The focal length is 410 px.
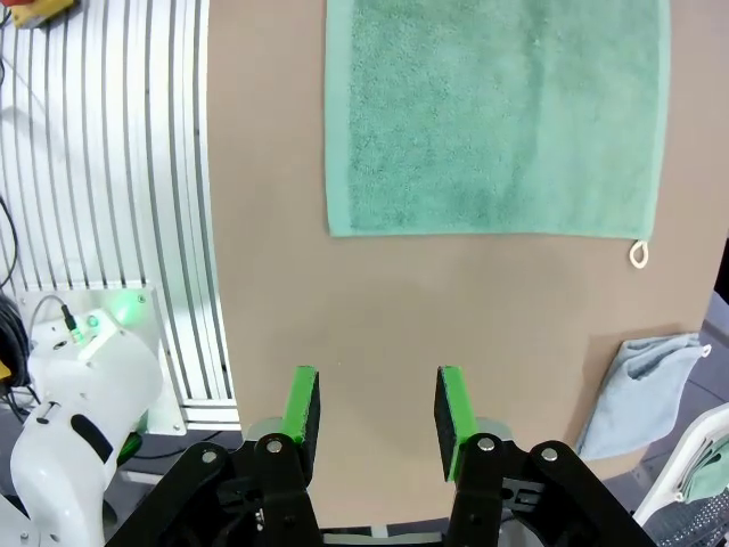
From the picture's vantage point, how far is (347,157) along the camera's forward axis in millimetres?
309

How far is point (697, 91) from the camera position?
1.009ft

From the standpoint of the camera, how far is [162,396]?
20.08 inches

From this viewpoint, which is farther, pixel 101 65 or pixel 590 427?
pixel 590 427

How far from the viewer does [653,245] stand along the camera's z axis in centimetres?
37.1

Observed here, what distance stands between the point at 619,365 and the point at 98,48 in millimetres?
708

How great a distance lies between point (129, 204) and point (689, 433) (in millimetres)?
953

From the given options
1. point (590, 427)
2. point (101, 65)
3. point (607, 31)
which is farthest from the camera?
point (590, 427)

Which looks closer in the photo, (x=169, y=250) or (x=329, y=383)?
(x=329, y=383)

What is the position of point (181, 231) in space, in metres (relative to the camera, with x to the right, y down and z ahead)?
(-0.215, -0.056, 0.447)

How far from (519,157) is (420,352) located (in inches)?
7.79

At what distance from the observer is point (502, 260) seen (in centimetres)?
35.7

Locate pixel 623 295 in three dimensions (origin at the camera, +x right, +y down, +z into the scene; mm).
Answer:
(279, 17, 390)

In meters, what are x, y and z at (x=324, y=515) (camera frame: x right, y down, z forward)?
(-0.054, 0.299, 0.466)

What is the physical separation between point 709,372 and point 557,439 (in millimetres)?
1870

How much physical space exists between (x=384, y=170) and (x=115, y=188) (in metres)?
0.328

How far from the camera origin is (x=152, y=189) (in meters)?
0.425

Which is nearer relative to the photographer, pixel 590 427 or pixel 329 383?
pixel 329 383

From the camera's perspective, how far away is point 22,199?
402mm

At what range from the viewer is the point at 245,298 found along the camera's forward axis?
0.345 m

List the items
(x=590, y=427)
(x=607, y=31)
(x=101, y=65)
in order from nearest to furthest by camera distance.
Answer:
(x=607, y=31) → (x=101, y=65) → (x=590, y=427)

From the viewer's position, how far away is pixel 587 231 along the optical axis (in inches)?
13.98

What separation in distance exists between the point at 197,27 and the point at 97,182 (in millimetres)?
215
